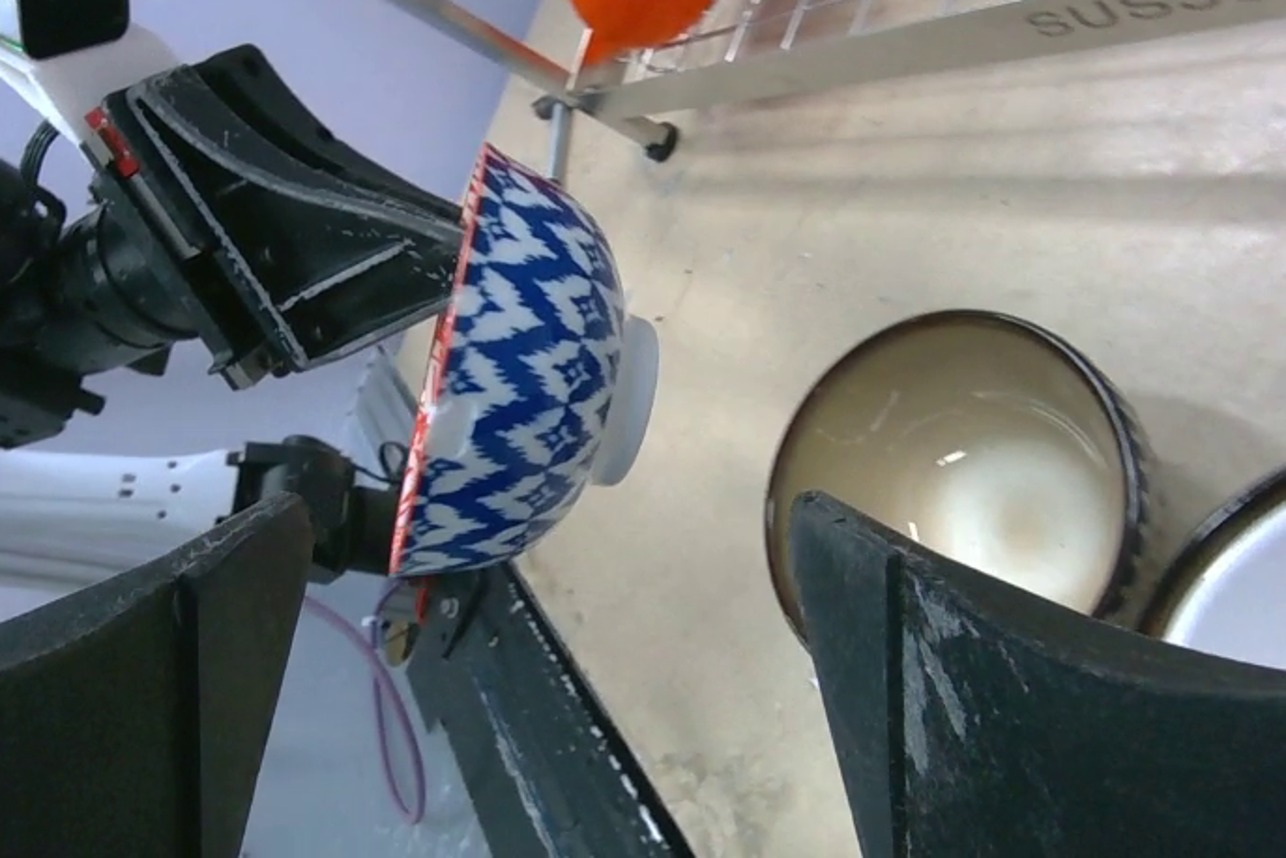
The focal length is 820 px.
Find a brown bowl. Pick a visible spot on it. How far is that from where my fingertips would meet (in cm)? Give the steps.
Where the fingertips would meet: pixel (549, 505), depth ~ 15.0 cm
Brown bowl: pixel (964, 431), depth ~ 26.9 cm
Forward = object depth - fingertip depth = 26.9 - 15.0 = 11.9 cm
Right of the fingertips ~ 13.7 cm
Down from the fingertips ~ -1.2 cm
Distance = sqrt(forward**2 + right**2 + down**2) = sqrt(11.9**2 + 13.7**2 + (-1.2)**2) = 18.2 cm
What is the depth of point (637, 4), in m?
0.379
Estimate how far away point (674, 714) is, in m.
0.368
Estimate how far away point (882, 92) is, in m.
0.354
